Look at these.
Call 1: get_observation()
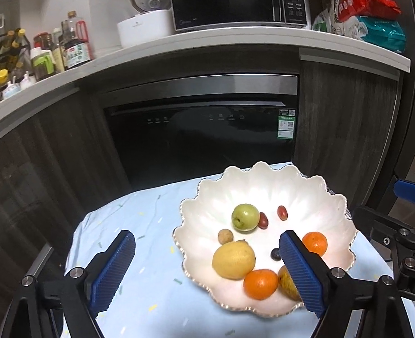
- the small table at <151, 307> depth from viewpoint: 9.2in
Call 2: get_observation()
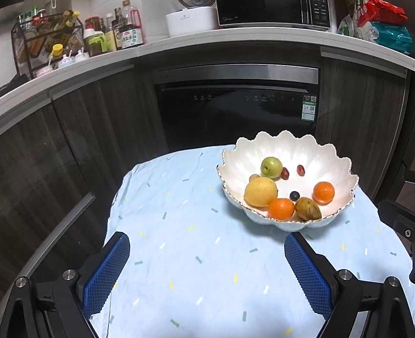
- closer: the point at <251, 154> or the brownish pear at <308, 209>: The brownish pear at <308, 209>
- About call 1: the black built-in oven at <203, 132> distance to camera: 21.8in
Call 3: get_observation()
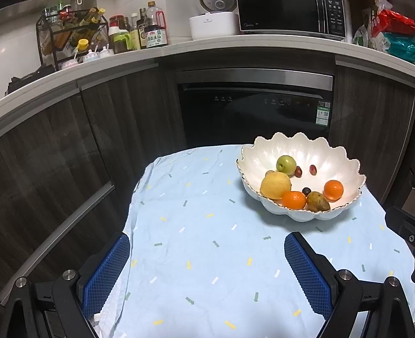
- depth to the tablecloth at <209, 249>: 12.2in
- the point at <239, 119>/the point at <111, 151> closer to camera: The point at <111, 151>
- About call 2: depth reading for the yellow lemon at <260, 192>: 13.0in
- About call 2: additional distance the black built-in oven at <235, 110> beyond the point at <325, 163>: 10.1in
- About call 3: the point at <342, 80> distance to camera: 18.3in
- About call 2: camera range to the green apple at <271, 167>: 15.6in
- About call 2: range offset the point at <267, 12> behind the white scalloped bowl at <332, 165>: 6.4in
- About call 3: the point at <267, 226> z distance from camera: 13.3in
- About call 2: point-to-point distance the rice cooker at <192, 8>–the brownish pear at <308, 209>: 35.8in
